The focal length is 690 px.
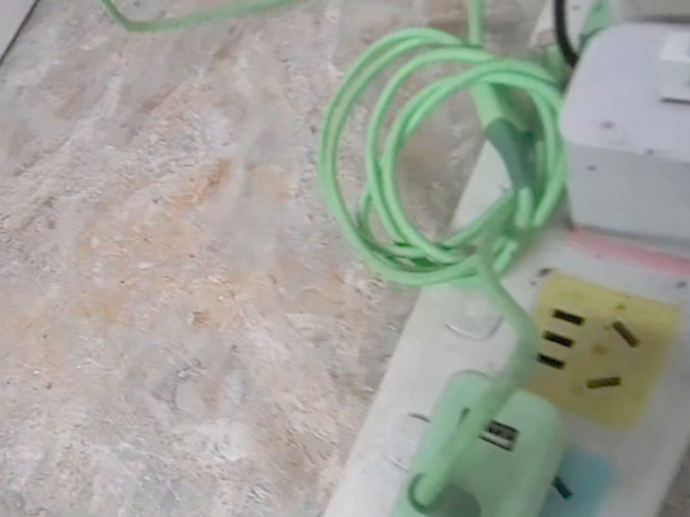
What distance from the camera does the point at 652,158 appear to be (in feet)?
0.56

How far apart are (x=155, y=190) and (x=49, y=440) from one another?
12.5cm

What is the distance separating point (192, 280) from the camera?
0.995 ft

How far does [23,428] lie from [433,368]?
0.689 feet

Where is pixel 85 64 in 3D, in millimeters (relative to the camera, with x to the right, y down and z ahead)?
(-147, -100, 374)

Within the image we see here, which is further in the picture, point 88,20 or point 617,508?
point 88,20

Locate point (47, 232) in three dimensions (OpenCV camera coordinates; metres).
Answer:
(-0.161, -0.013, 0.347)

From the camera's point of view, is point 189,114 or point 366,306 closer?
point 366,306

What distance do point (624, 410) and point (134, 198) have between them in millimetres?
227

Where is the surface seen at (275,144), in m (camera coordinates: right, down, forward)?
(-0.034, -0.045, 0.311)

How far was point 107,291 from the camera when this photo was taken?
0.32 metres

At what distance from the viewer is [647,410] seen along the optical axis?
0.21 meters

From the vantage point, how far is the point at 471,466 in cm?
17.2

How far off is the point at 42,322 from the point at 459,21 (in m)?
0.23

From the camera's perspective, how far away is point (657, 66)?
17.6 centimetres

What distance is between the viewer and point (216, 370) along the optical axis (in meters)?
0.29

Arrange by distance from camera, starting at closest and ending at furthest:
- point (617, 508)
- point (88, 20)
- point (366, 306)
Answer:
point (617, 508) → point (366, 306) → point (88, 20)

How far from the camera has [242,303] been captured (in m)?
0.29

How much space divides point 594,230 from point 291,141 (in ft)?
0.44

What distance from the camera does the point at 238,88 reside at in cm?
32.8

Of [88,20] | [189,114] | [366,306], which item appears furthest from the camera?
[88,20]
